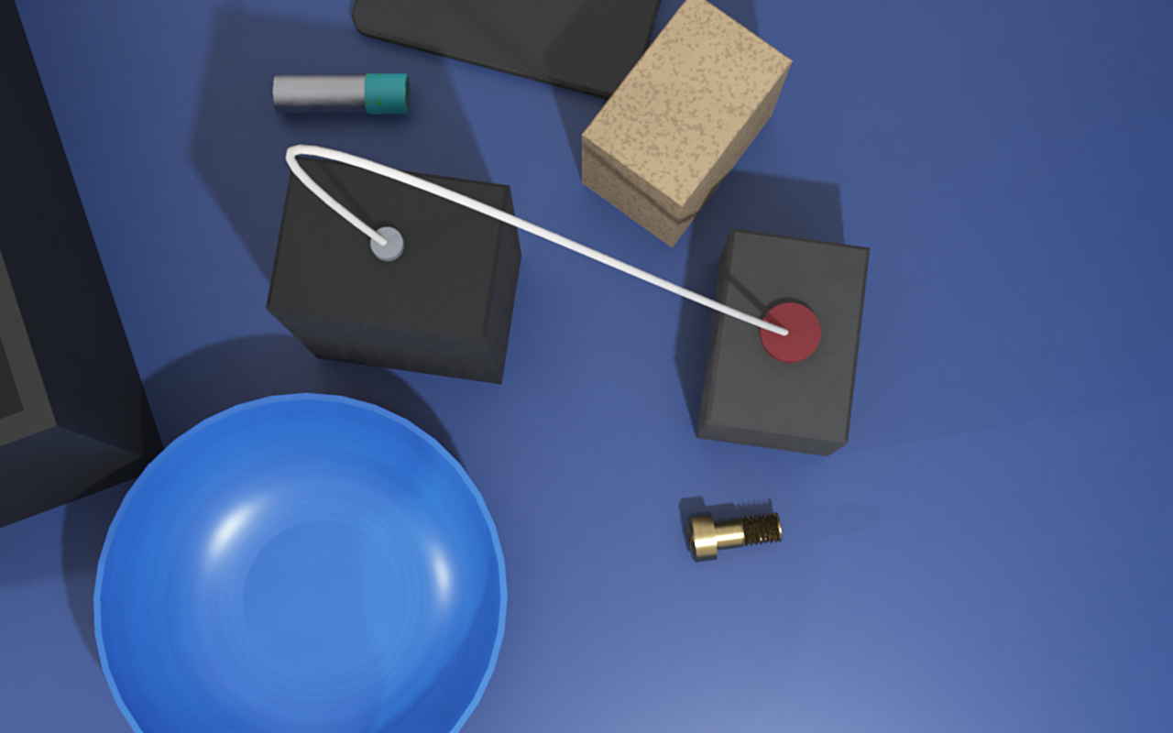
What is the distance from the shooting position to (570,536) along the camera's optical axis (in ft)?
2.54

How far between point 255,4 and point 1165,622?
1.904ft

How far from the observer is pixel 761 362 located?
2.377 feet

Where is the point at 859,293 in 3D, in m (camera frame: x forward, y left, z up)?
(0.730, -0.132, 0.035)

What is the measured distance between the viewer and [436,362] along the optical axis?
0.74 metres

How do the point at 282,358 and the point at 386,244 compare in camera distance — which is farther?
the point at 282,358

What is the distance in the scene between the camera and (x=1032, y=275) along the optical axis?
799 millimetres

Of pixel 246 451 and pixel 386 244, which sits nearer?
pixel 386 244

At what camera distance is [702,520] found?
755 millimetres

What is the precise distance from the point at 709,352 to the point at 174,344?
0.28 metres

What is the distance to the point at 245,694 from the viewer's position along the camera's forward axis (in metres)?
0.75

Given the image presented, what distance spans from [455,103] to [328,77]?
6.9 cm

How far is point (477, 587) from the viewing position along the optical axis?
0.74 metres

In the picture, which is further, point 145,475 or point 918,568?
point 918,568

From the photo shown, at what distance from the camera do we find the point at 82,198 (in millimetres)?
804

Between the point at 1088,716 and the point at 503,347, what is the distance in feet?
1.15

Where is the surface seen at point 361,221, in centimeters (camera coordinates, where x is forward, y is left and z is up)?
(66.3, 9.9, 6.4)
